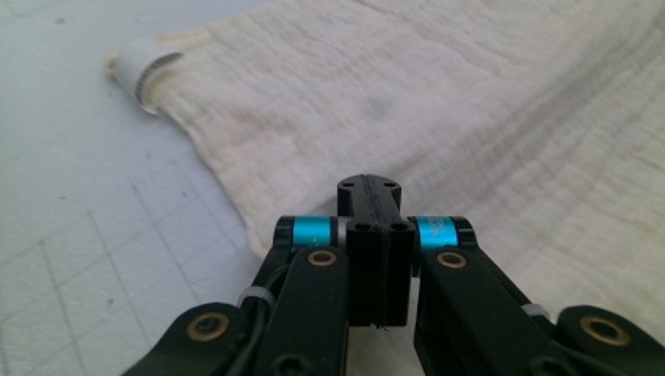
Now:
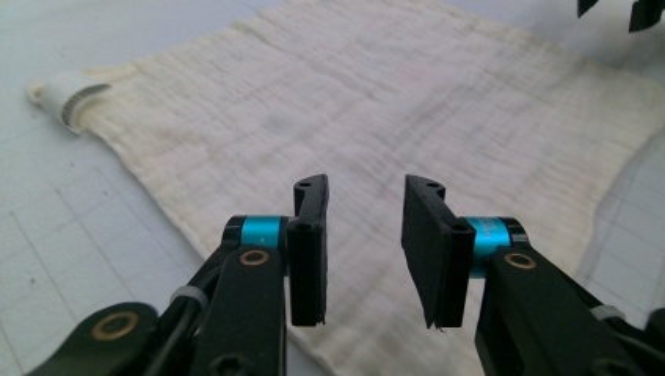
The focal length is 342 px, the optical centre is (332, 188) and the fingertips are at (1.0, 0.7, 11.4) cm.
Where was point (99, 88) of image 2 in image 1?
[171, 58]
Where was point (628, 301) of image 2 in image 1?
out of view
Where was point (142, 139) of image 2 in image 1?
[218, 121]
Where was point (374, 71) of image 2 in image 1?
[500, 37]
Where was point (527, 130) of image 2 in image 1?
out of view
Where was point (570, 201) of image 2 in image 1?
out of view
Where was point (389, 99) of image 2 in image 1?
[521, 75]
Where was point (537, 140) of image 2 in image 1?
out of view
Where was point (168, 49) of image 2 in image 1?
[246, 10]
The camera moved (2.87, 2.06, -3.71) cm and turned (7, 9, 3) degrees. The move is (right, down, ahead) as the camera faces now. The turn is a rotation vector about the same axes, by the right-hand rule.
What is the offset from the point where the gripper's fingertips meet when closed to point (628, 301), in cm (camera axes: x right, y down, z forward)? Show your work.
Same point in image 1: out of view, so can't triangulate
Depth: about 14.2 cm
Right of the camera: about 12.4 cm
Down from the camera: about 4.8 cm
From the fingertips = (right, down, depth) - fingertips = (12.4, 4.8, 14.2) - (1.0, 0.7, 11.4) = (11.4, 4.1, 2.8) cm
Is that point where the fingertips would close? no
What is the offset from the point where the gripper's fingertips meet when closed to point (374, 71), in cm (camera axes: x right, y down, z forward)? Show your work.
Same point in image 1: (500, 37)
Lens distortion: small
With the camera's turn undone = (500, 37) rotated by (-7, -9, -3) degrees = (426, 85)
Parallax in x = 426 - 374 = 52 px
Pixels from centre = 426 - 332 = 94 px
Depth = (focal length * move right - pixels from centre * move ahead) / parallax = (342 * 2.87 - 94 * (-3.71)) / 52 = (981.54 - (-348.74)) / 52 = 1330.28 / 52 = 25.6 cm
Right of the camera = (x - centre x) * depth / focal length = (374 - 332) * 25.6 / 342 = 3.1 cm
Down from the camera = (y - centre y) * depth / focal length = (71 - 188) * 25.6 / 342 = -8.8 cm
From the fingertips = (right, down, depth) - fingertips = (3.1, -8.8, 25.6) - (1.0, 0.7, 11.4) = (2.1, -9.5, 14.2) cm
Is that point where the fingertips would close? no
